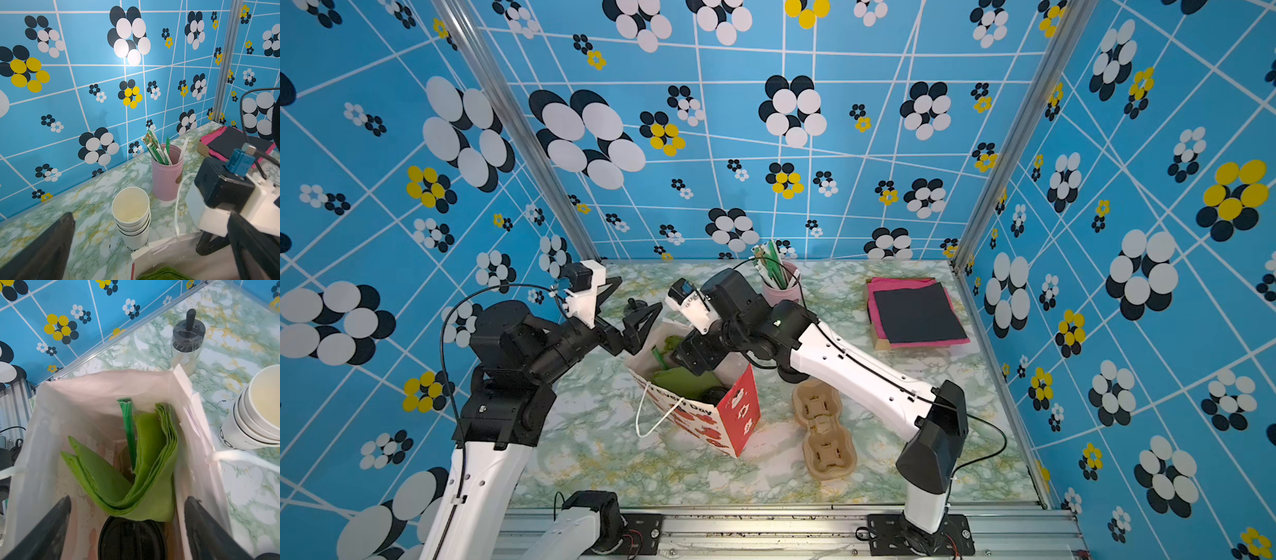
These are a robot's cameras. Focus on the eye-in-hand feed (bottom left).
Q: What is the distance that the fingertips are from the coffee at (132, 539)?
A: Approximately 13.4 cm.
